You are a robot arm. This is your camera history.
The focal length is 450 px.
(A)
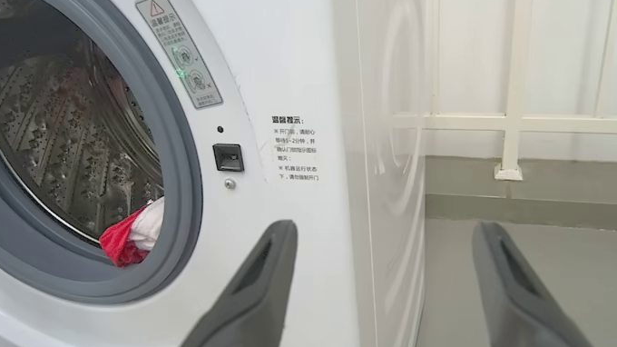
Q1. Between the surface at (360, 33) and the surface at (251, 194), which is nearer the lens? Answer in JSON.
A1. {"value": "surface at (360, 33)"}

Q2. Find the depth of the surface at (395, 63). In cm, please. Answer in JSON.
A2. {"value_cm": 41.9}

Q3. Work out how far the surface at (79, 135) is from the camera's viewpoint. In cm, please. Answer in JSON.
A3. {"value_cm": 71.4}

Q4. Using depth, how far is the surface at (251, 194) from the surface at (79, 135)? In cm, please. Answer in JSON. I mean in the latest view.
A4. {"value_cm": 46.7}

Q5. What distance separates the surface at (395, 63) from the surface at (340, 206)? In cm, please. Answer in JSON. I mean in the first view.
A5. {"value_cm": 17.5}

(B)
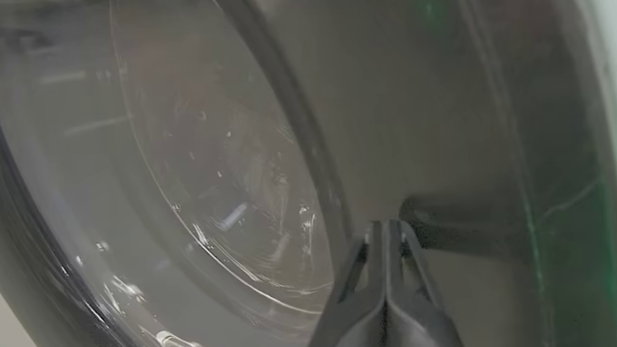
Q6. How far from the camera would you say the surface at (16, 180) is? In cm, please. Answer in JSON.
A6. {"value_cm": 32.3}

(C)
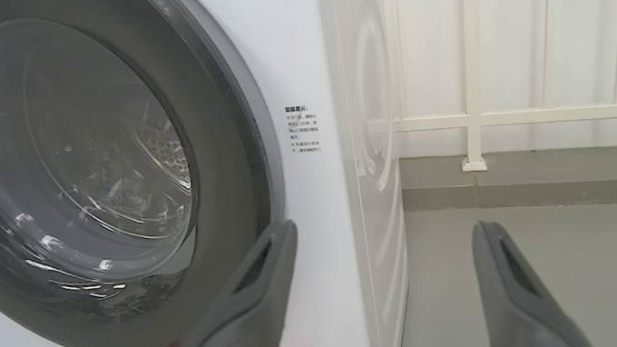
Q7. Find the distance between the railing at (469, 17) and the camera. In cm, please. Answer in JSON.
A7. {"value_cm": 110.6}

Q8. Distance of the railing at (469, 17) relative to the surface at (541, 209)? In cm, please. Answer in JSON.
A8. {"value_cm": 55.8}

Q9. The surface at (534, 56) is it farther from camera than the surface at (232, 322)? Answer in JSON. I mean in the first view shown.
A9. {"value": true}

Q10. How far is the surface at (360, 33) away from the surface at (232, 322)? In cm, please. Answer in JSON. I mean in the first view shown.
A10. {"value_cm": 26.6}

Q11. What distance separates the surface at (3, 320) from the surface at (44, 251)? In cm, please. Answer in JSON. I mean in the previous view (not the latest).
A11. {"value_cm": 75.1}

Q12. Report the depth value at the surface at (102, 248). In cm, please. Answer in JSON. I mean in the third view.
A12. {"value_cm": 62.8}

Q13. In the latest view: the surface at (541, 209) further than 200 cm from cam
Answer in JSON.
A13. {"value": false}

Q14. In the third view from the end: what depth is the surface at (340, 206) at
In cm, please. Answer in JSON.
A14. {"value_cm": 31.8}

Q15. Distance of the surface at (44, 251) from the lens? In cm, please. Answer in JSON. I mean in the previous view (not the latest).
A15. {"value_cm": 33.7}

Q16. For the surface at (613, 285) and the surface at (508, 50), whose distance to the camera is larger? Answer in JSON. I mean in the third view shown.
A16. {"value": "surface at (508, 50)"}

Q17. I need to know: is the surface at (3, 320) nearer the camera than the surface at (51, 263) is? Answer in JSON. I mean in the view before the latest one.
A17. {"value": false}

